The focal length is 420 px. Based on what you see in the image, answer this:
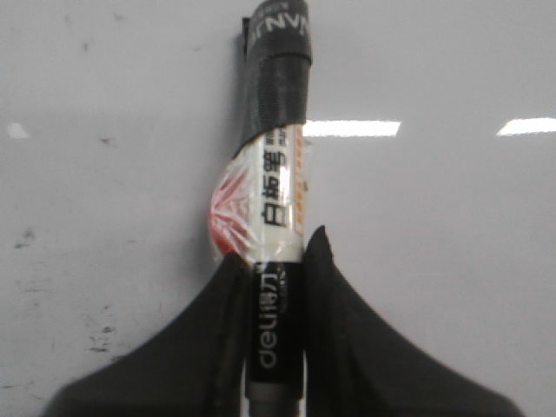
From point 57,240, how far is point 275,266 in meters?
0.08

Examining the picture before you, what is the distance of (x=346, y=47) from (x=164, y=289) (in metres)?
0.10

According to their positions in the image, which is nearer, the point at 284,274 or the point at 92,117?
the point at 284,274

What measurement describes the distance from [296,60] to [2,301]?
123 millimetres

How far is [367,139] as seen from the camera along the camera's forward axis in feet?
0.50

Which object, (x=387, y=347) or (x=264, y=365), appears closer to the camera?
(x=387, y=347)

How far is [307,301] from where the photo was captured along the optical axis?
0.362 feet

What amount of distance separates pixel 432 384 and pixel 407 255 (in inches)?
3.83

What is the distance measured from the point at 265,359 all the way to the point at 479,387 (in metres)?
0.06

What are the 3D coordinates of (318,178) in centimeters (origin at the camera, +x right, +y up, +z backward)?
(1.4, 0.4, -15.1)

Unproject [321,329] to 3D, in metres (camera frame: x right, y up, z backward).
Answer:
(0.009, -0.031, -0.093)

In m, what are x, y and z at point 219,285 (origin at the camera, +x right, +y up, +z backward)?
(-0.014, -0.022, -0.099)

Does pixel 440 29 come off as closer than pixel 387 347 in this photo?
No

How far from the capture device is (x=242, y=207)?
0.389ft

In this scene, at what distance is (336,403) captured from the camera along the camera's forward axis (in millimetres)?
74

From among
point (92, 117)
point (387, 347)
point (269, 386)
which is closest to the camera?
point (387, 347)

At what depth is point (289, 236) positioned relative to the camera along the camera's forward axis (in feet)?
0.38

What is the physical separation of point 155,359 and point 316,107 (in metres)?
0.10

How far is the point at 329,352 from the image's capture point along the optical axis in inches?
3.27

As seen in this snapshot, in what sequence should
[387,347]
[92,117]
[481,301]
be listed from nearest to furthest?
1. [387,347]
2. [92,117]
3. [481,301]

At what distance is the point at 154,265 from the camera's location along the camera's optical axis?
0.15 m

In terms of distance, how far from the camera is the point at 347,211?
153 mm

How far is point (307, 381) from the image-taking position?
108 mm
